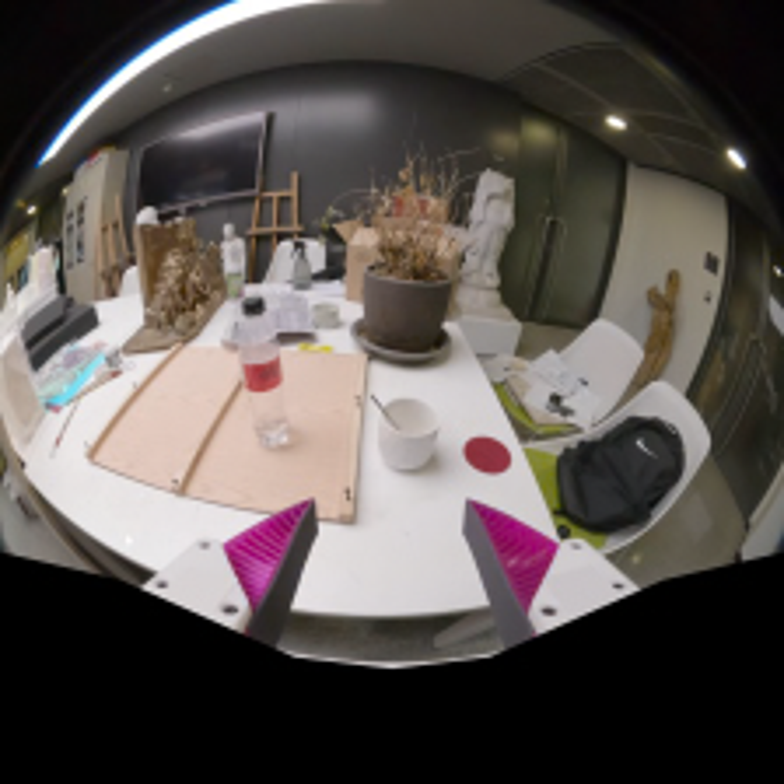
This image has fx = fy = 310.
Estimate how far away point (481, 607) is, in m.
0.30
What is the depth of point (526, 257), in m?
2.85
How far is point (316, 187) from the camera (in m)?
2.14
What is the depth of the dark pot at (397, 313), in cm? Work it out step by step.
Actual span ≈ 18.5 cm
Edge pixels: (366, 305), (442, 319)
Apparent span = sqrt((442 - 366)^2 + (319 - 305)^2) = 77 px
Depth = focal length * actual span / apparent span = 310 * 18.5 / 77 = 74.5 cm
